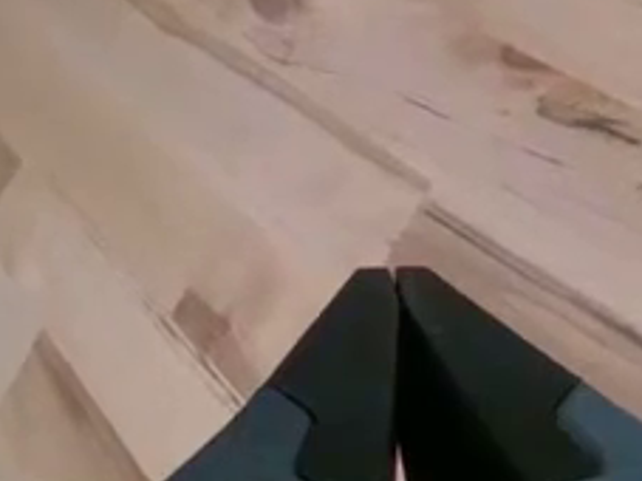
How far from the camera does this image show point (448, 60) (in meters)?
0.264

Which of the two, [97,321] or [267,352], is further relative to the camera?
[97,321]

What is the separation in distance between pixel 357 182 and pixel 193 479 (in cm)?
21.7

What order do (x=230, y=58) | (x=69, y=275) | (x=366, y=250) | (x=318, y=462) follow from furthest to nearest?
1. (x=69, y=275)
2. (x=230, y=58)
3. (x=366, y=250)
4. (x=318, y=462)

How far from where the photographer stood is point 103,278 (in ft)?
1.116

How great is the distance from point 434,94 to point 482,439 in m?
0.204

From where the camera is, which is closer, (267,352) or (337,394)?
(337,394)

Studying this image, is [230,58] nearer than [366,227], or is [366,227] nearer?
[366,227]

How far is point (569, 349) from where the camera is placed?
22.4 centimetres

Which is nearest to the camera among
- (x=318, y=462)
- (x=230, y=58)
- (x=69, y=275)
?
(x=318, y=462)

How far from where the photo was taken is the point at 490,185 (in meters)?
0.247

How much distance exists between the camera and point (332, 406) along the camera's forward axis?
0.236 feet

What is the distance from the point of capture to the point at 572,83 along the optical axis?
23.8 centimetres

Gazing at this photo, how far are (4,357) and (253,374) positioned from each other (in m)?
0.133

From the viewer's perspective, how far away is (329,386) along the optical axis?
75 mm

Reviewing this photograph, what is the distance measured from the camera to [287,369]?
7.9 centimetres

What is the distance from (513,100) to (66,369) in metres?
0.193

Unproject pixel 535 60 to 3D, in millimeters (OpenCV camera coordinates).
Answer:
(58, -49, 246)

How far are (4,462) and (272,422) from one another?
31.3cm

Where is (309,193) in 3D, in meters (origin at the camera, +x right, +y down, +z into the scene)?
(-0.004, -0.015, 0.286)

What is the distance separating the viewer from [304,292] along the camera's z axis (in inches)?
11.00

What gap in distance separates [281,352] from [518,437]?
0.214 m

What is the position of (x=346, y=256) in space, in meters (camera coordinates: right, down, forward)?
(0.007, 0.004, 0.272)
